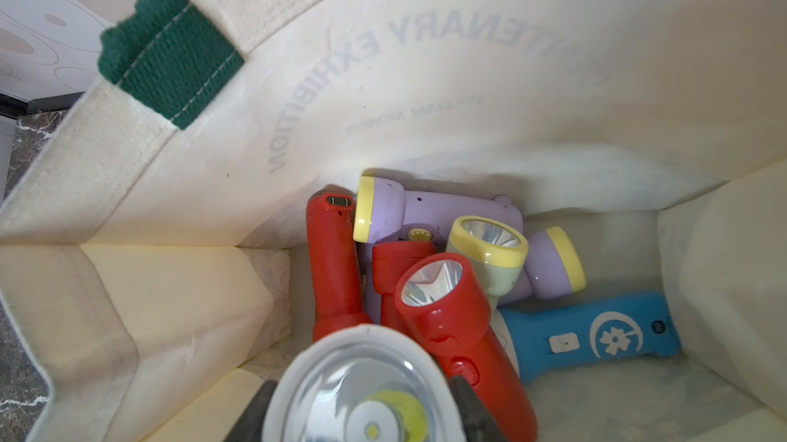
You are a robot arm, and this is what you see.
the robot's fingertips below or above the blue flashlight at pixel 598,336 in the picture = below
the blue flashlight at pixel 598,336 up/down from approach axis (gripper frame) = down 0.07 m
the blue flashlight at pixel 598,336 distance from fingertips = 0.19 m
